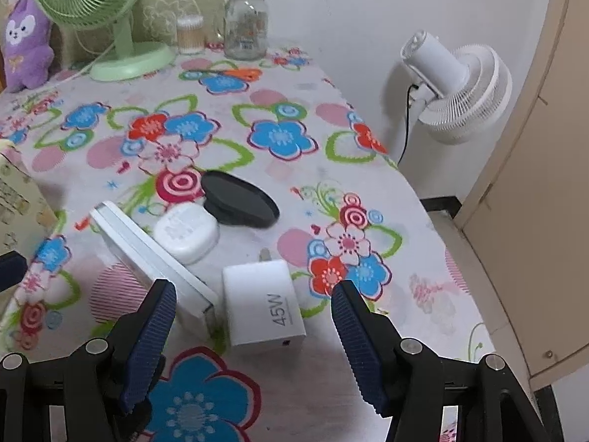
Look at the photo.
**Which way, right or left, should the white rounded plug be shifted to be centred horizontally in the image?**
right

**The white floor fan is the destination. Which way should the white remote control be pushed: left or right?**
right

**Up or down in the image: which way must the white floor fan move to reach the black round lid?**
down

